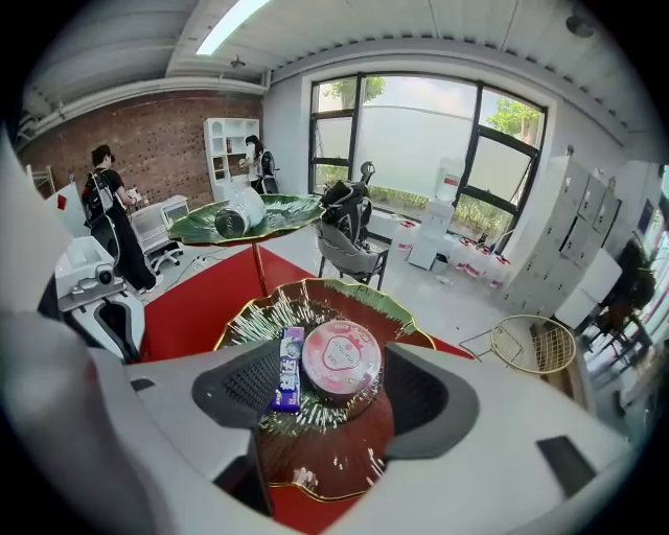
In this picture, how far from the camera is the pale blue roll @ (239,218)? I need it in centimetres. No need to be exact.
13 centimetres
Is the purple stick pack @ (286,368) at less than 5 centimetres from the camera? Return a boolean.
False
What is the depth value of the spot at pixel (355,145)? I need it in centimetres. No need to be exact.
227 centimetres
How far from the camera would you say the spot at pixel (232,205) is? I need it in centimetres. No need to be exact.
14 centimetres
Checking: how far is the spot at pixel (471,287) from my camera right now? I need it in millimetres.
1673 millimetres
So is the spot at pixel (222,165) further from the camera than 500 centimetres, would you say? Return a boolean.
False
